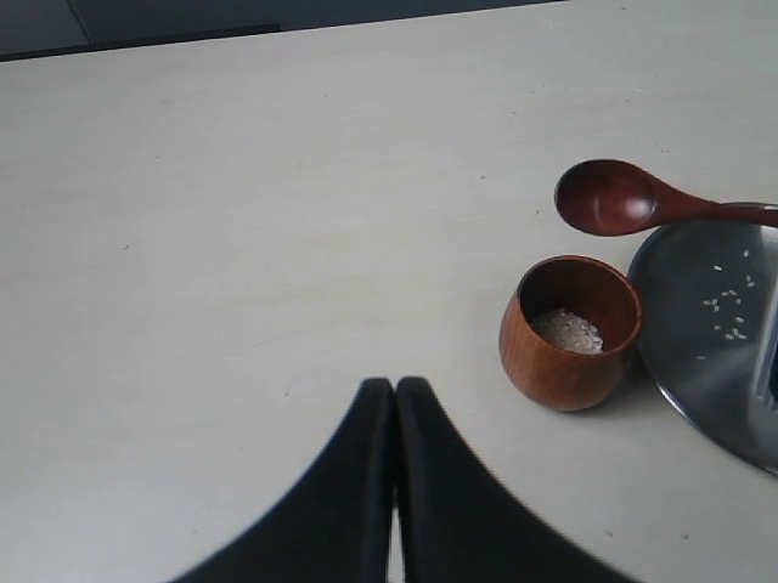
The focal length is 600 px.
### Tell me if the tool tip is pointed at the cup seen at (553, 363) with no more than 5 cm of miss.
no

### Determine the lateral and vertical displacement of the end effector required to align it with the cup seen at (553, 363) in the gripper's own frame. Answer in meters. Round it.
right 0.09 m / down 0.09 m

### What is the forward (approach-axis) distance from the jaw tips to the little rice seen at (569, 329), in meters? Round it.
0.25 m

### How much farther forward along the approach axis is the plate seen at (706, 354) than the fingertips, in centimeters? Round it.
25 cm

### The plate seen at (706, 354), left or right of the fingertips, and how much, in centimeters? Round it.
right 21 cm

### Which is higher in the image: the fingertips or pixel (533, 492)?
the fingertips

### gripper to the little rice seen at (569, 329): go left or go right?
right

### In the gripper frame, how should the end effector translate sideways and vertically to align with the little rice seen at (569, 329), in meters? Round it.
right 0.12 m / down 0.10 m

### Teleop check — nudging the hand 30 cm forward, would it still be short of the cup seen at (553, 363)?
no

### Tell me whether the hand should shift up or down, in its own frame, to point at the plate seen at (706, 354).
down

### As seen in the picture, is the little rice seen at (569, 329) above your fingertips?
yes

